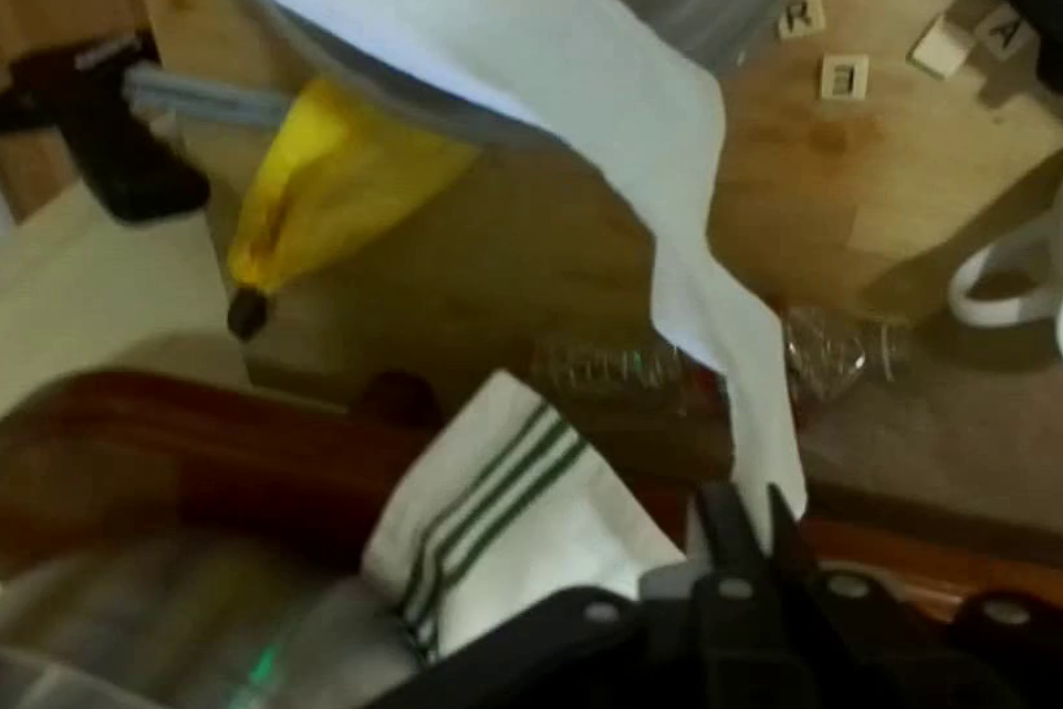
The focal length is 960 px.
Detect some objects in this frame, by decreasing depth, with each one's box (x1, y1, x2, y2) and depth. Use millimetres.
- clear plastic bottle: [530, 306, 911, 418], 479 mm
- yellow banana: [228, 77, 479, 297], 460 mm
- white striped towel: [362, 373, 683, 661], 416 mm

